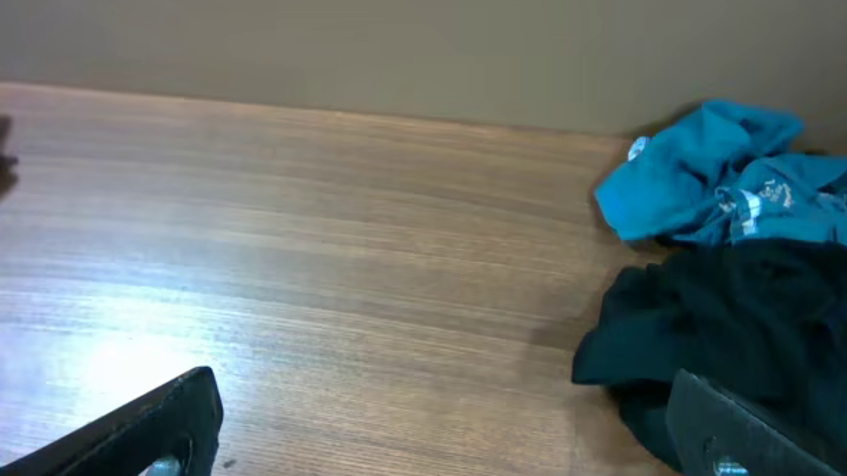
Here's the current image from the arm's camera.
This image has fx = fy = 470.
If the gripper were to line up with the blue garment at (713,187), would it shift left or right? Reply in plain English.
Relative to the end effector, the blue garment at (713,187) falls on the right.
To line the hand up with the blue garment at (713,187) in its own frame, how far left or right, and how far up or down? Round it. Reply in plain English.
The in-plane displacement from the gripper axis to the blue garment at (713,187) amounts to 0.24 meters right and 0.08 meters down.
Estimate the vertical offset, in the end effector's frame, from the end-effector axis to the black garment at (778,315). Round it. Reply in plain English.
The gripper's vertical error to the black garment at (778,315), expressed in its own frame, is 0.11 meters down.
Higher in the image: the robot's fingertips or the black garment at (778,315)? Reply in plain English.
In the image, the black garment at (778,315) appears higher than the robot's fingertips.
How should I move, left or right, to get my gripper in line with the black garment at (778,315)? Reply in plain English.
To center on the black garment at (778,315), the arm must translate right.
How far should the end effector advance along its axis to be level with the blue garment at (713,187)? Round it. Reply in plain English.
Measured along the approach axis, the fingertips are short of the blue garment at (713,187) by 0.35 meters.
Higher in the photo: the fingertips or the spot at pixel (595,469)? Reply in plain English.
In the photo, the fingertips appear higher than the spot at pixel (595,469).
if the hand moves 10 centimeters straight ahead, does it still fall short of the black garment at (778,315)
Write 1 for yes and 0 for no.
1
